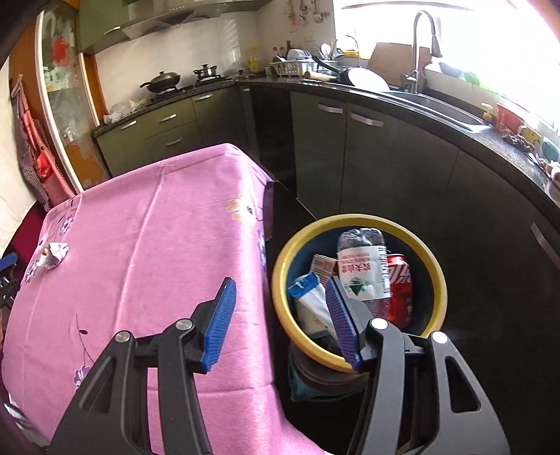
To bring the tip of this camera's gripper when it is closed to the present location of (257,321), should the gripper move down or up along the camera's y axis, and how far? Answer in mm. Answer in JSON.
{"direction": "down", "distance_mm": 47}

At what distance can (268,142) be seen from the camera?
1404mm

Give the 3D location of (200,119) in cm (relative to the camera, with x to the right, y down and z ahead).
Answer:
(-63.9, -92.2, 154.0)

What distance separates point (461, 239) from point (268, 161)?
1.38 metres

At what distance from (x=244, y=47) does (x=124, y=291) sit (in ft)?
8.01

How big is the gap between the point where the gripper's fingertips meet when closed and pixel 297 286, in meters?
0.14

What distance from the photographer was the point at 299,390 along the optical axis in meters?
0.49

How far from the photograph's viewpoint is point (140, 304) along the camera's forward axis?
0.19 meters

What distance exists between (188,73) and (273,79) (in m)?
1.14

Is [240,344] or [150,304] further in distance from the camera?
[150,304]

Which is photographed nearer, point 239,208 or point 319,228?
point 239,208

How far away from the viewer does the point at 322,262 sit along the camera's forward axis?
1.043ft

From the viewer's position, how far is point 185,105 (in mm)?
1407

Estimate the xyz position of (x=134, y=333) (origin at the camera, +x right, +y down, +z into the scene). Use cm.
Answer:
(-14.7, 10.5, 16.7)

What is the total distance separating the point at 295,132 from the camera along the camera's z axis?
1.02 metres

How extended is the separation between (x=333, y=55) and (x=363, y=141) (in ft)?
3.13

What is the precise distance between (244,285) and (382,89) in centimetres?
93.6

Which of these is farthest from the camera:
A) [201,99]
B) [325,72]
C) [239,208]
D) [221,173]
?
[201,99]

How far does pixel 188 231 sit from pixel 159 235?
0.153 feet

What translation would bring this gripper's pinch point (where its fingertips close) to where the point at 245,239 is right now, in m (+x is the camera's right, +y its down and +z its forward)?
(-0.039, -0.026, 0.123)

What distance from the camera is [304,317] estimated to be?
0.25m

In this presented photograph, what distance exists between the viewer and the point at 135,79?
1357mm

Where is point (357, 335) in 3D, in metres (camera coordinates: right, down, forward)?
(0.029, 0.038, 0.068)

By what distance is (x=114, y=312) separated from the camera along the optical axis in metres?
0.18

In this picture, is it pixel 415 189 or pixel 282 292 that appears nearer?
pixel 282 292

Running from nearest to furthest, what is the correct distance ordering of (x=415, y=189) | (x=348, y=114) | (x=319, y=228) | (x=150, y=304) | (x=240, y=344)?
(x=240, y=344), (x=150, y=304), (x=319, y=228), (x=415, y=189), (x=348, y=114)

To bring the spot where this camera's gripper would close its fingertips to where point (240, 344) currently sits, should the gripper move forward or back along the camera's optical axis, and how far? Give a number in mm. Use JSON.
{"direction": "forward", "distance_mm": 32}
